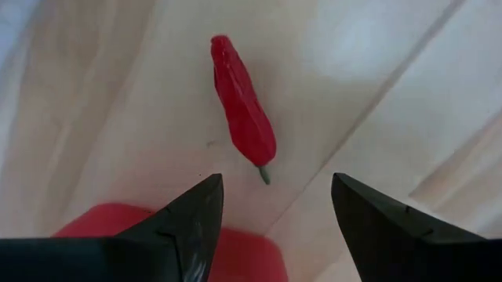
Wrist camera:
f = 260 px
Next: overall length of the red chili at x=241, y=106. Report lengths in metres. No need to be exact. Around 0.07 metres, longest side.
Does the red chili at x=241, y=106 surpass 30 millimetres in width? nope
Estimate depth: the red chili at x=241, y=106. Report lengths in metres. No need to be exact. About 0.10 metres from the camera.
